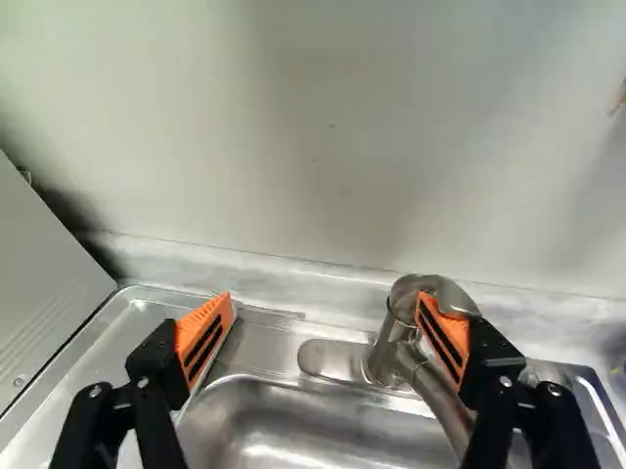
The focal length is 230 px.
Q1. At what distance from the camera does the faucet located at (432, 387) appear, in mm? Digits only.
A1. 184

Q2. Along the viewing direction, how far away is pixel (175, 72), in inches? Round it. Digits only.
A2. 9

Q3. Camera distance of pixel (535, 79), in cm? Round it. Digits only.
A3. 18

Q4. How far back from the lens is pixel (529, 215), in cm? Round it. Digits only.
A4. 25

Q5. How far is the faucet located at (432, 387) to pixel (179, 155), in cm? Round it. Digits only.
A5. 36

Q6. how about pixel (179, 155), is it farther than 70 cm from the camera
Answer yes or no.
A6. No.

